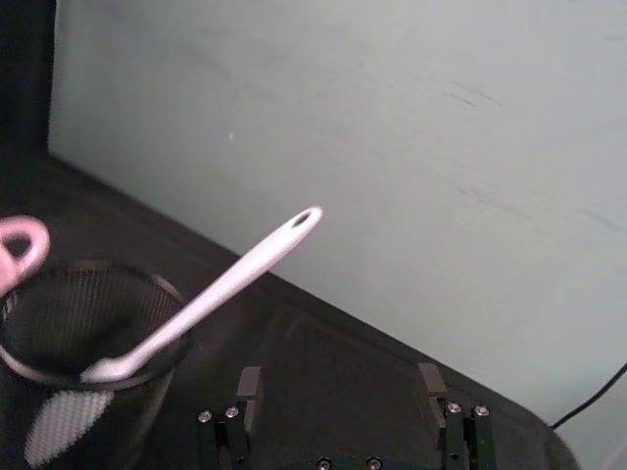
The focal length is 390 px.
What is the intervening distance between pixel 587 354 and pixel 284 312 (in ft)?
2.09

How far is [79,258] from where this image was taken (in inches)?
14.18

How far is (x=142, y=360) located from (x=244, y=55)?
63.0 centimetres

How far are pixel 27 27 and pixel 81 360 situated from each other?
80.0 cm

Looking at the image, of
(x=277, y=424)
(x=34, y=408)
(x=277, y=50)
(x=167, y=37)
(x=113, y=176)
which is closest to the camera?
(x=34, y=408)

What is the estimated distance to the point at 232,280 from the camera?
0.19 meters

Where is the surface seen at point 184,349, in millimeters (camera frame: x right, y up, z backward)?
(-64, -57, -193)

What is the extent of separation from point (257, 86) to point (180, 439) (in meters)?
0.61

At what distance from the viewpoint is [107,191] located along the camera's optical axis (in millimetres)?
469

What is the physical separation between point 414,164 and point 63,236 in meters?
0.54

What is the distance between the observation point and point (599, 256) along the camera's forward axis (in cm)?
64.8

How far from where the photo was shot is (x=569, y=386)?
74.0cm

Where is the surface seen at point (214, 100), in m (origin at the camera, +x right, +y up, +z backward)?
(-0.190, 0.261, -0.741)

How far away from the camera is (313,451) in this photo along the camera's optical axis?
0.29m

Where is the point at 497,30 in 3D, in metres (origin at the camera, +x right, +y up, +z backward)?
(0.279, 0.311, -0.579)

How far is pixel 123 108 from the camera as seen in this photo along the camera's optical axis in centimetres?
80.1

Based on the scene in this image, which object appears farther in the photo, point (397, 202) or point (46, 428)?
point (397, 202)

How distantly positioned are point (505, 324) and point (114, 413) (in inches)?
28.67

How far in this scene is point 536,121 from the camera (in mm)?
606

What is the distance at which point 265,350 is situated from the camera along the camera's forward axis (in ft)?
1.16

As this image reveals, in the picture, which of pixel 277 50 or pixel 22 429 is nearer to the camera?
pixel 22 429

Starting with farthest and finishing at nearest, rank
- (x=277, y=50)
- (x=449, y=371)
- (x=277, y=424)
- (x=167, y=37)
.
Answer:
(x=167, y=37) > (x=277, y=50) > (x=449, y=371) > (x=277, y=424)

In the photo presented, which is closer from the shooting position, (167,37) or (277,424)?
(277,424)
